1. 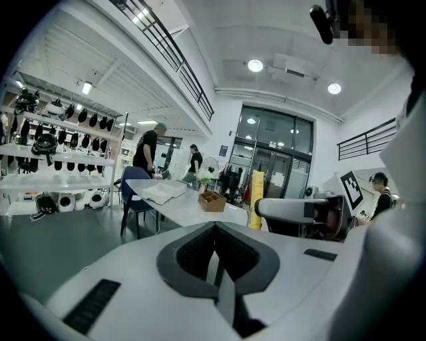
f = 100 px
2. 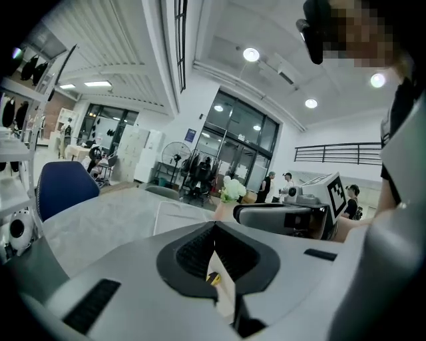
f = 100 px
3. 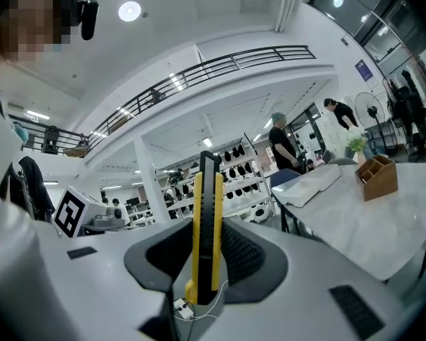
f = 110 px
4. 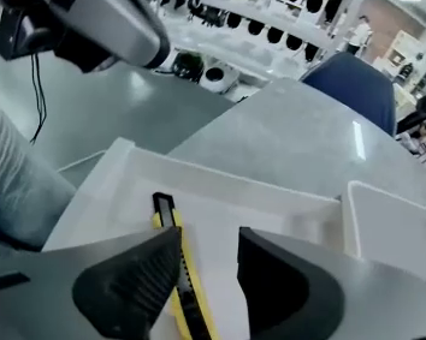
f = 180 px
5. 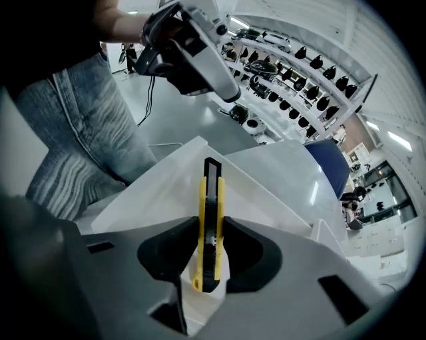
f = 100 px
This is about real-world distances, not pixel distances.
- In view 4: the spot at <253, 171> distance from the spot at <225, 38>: 1.79 m
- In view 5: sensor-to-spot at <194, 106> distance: 1.60 m
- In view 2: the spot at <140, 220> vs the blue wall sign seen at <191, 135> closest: The spot at <140, 220>
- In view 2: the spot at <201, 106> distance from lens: 3.45 m
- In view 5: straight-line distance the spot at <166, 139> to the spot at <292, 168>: 1.29 m
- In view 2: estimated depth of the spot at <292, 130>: 4.29 m
